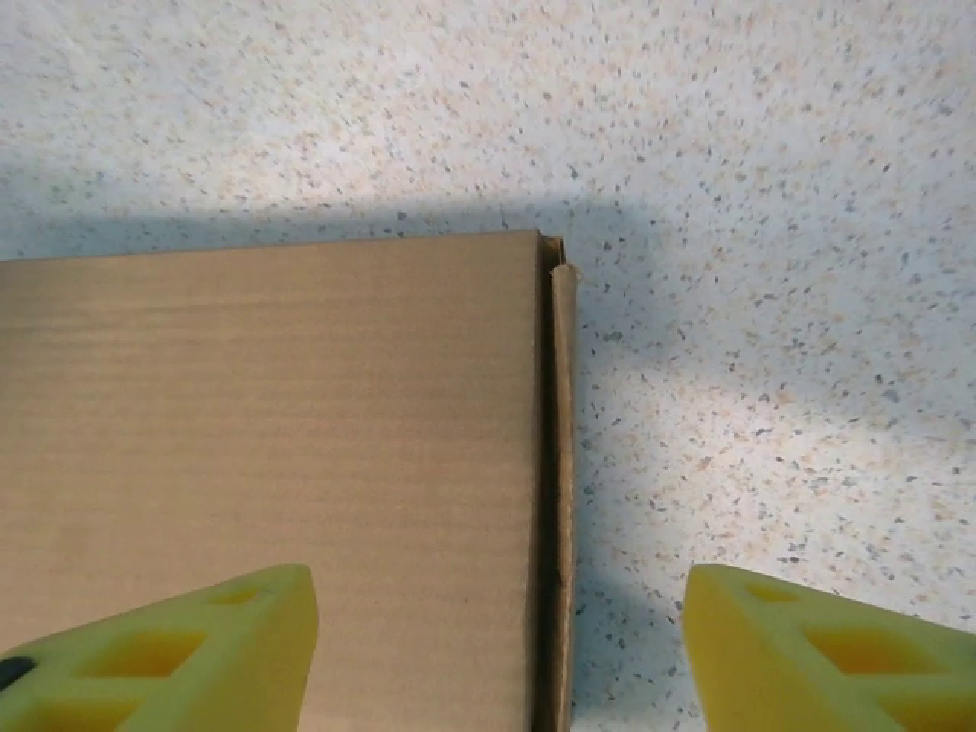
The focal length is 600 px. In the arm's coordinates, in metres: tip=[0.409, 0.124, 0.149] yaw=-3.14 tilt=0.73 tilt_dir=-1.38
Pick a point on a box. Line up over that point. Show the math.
Box: at (351, 407)
Spot straight below the gripper: (548, 561)
Offset right in the picture ≈ -0.061 m
Offset up in the picture ≈ 0.047 m
Picture right, in the arm's axes = (cos(yaw), sin(yaw)) = (cos(-3.14), sin(-3.14)) = (-1.000, -0.002)
Picture up, in the arm's axes = (-sin(yaw), cos(yaw)) = (0.002, -1.000)
Move = offset right * picture right + offset up * picture up = -0.061 * (-1.000, -0.002) + 0.047 * (0.002, -1.000) = (0.061, -0.047) m
Target = tip + move = (0.409, 0.124) + (0.061, -0.047) = (0.470, 0.077) m
Length of the move = sqrt(0.061^2 + (-0.047)^2) = 0.077 m
Already lined up (within 0.02 m)? 0.077 >= 0.02, so no
